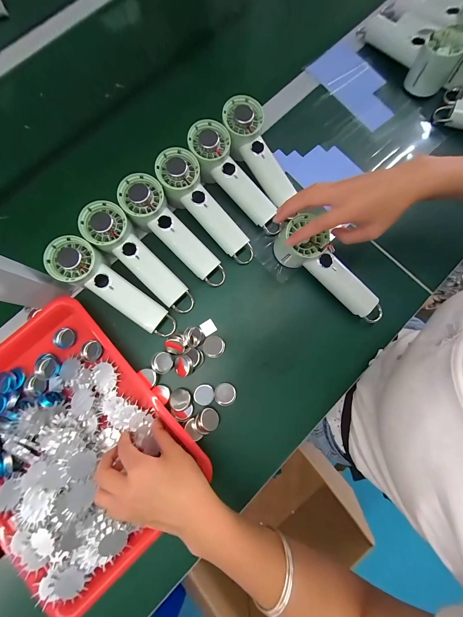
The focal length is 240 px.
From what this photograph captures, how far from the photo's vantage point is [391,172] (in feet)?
0.958

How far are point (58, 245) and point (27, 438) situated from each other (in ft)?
0.844

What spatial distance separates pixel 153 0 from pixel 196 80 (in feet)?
0.863

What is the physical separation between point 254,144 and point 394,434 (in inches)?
16.88

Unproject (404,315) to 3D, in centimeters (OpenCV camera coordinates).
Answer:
(27.3, 1.1, 37.4)

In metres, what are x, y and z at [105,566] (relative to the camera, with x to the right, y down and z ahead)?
(-0.155, 0.318, 0.291)

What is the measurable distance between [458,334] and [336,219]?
16.5 cm

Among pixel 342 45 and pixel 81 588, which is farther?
pixel 342 45

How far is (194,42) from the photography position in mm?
733

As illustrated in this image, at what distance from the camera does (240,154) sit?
0.392 meters

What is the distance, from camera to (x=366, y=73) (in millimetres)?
450

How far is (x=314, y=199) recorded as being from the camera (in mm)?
291

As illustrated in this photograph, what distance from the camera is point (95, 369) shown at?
1.132 feet

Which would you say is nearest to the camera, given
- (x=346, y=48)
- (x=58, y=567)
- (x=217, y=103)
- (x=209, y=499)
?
(x=209, y=499)

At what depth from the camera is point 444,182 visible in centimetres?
27.7

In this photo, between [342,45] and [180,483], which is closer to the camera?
[180,483]

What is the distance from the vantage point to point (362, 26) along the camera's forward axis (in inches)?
18.54

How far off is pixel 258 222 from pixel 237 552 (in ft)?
1.349

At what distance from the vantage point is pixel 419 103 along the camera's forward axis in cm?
45.6

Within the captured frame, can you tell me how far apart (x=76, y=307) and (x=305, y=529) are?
2.843 ft

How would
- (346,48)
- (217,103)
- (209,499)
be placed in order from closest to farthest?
(209,499) → (346,48) → (217,103)

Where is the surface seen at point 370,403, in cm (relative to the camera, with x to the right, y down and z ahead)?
(17.8, 12.3, 30.4)

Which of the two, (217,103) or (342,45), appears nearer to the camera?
(342,45)
